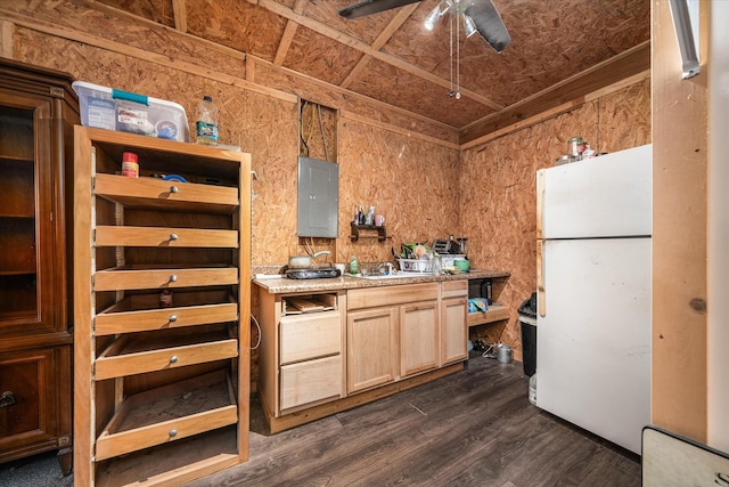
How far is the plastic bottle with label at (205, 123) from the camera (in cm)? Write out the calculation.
Opposite edges: (206, 95), (207, 144)
Real size ≈ 27.8 cm
Apparent size = √((207 - 206)² + (144 - 95)²) = 49 px
Focal length ≈ 260 px
Distance = focal length · real size / apparent size = 260 · 27.8 / 49 = 147.5 cm
